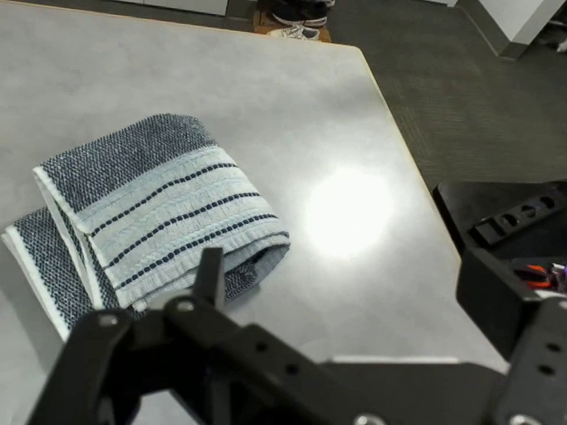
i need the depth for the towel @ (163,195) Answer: ~38.6 cm
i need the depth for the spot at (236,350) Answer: ~8.9 cm
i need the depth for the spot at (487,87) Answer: ~254.6 cm
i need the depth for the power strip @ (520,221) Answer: ~63.7 cm
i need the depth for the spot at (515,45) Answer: ~279.7 cm
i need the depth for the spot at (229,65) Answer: ~63.4 cm
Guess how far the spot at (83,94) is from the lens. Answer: ~51.9 cm
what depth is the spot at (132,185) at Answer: ~38.9 cm
